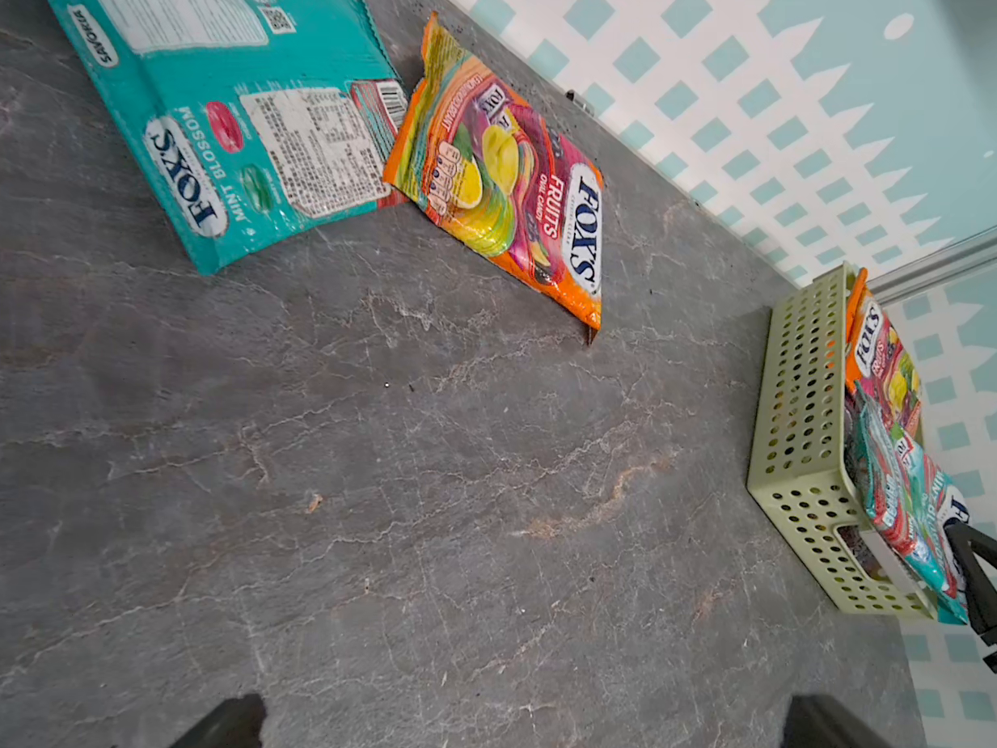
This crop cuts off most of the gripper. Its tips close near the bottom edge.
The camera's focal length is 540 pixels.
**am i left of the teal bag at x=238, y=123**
no

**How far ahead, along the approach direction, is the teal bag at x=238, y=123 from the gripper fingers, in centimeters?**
Roughly 18.6 centimeters.

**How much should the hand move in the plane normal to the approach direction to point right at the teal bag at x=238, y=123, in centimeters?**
The gripper should go 11.3 centimeters left and 9.1 centimeters up.

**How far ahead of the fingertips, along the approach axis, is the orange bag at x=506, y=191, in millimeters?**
That'd be 290 millimeters.

